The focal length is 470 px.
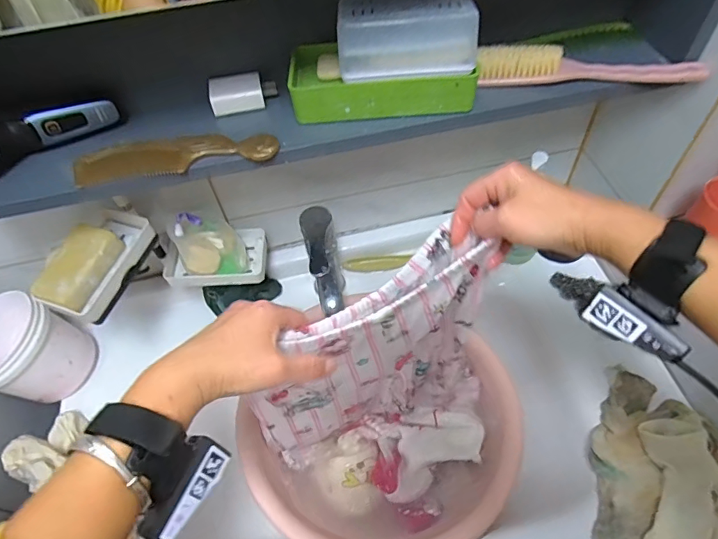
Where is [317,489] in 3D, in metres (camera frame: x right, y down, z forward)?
(-0.052, 0.278, 0.601)

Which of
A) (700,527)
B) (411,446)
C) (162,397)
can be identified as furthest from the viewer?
(411,446)

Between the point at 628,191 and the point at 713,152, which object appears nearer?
the point at 713,152

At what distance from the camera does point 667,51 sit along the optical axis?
19.06 inches

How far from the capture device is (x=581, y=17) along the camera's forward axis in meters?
0.557

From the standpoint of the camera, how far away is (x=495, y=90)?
46.9 cm

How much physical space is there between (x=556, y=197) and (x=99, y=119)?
0.430 metres

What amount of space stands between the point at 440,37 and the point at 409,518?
1.726 feet

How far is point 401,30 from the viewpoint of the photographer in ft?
1.332

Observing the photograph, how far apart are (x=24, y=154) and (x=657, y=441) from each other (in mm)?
731

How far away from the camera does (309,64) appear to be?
1.597ft

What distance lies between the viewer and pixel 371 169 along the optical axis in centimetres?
70.4

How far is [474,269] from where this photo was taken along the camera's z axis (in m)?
0.437

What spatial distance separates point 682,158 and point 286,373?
484 mm

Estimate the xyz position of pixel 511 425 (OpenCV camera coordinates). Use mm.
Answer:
(192, 196, 599)

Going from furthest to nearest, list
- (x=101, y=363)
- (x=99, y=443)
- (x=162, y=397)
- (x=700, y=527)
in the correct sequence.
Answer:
1. (x=101, y=363)
2. (x=700, y=527)
3. (x=162, y=397)
4. (x=99, y=443)

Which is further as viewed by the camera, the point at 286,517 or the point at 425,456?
the point at 425,456

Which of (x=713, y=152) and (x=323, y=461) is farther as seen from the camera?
(x=323, y=461)

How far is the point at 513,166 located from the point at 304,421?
0.360 metres

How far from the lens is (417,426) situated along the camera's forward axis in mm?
621

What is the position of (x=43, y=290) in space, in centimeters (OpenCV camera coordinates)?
(-33.1, 2.2, 49.7)

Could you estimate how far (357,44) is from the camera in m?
0.415

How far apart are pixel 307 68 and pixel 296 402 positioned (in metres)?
0.345
